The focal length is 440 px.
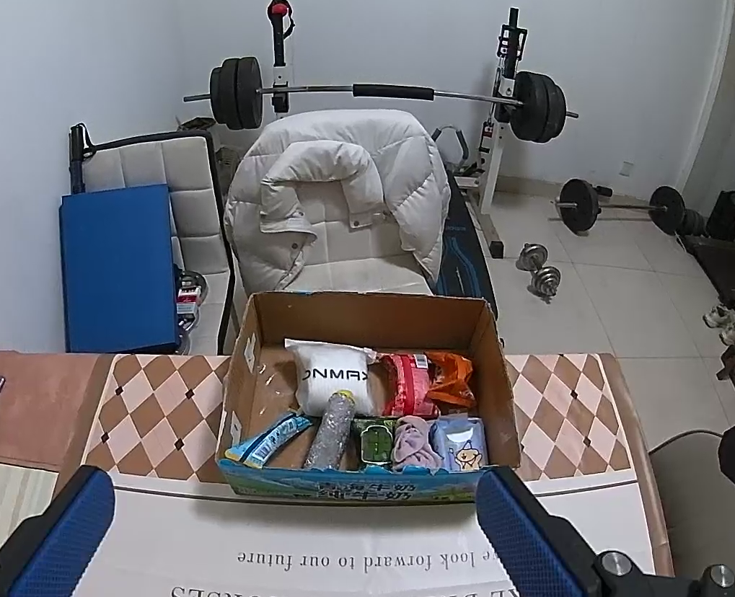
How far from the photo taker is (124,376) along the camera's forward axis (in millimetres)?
595

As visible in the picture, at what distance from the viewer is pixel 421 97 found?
1.667m

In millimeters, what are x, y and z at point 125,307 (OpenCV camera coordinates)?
(-576, 14, 949)

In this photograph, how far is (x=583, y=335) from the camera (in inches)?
66.04

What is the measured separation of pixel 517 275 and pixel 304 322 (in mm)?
1489

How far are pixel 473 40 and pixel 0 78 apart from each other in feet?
6.134

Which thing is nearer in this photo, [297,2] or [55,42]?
[55,42]

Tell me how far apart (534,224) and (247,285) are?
1.601 meters

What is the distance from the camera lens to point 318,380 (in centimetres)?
54.4

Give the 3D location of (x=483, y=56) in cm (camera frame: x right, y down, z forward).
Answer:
(59.2, -114.8, 184.3)

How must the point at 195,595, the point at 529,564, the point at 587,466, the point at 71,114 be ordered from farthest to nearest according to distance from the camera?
1. the point at 71,114
2. the point at 587,466
3. the point at 195,595
4. the point at 529,564

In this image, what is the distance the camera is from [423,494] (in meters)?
0.477

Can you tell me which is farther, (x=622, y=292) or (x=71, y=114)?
(x=622, y=292)

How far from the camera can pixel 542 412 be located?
608 millimetres

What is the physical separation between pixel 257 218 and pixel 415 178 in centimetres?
41.1

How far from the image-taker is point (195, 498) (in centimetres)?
47.9

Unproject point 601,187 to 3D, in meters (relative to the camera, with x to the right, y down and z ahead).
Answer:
(1.422, -0.677, 2.349)

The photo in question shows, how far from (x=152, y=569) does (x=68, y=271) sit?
80.5cm

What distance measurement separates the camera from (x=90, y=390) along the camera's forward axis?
0.570 meters

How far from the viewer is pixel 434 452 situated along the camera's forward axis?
19.09 inches

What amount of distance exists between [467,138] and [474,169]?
15.9 centimetres

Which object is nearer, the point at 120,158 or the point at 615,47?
the point at 120,158

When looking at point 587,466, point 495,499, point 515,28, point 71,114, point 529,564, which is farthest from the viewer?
point 515,28
